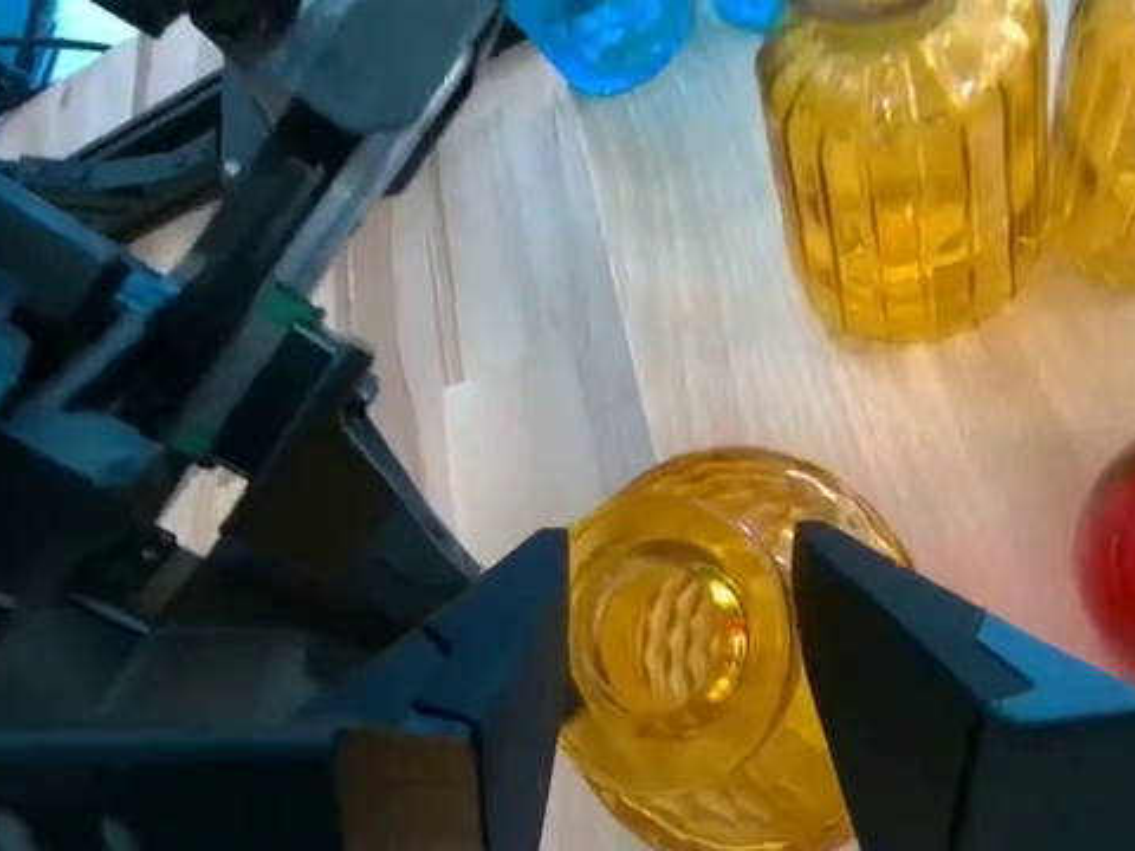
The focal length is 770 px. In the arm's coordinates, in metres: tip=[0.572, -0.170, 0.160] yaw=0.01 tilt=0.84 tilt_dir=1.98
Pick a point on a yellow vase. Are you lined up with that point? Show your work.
Yellow vase: at (696, 748)
Spot straight below the gripper: (707, 571)
Error right in the picture ≈ -0.003 m
Error up in the picture ≈ -0.025 m
Picture right, in the arm's axes = (cos(yaw), sin(yaw)) = (cos(0.01), sin(0.01)) = (1.000, 0.010)
Picture up, in the arm's axes = (-sin(yaw), cos(yaw)) = (-0.010, 1.000)
Move = error right * picture right + error up * picture up = -0.003 * (1.000, 0.010) + (-0.025) * (-0.010, 1.000) = (-0.003, -0.025) m
New position = tip + move = (0.572, -0.170) + (-0.003, -0.025) = (0.569, -0.195) m
Length of the move = sqrt((-0.003)^2 + (-0.025)^2) = 0.025 m
Lined up (within 0.02 m)? 0.025 >= 0.02, so no
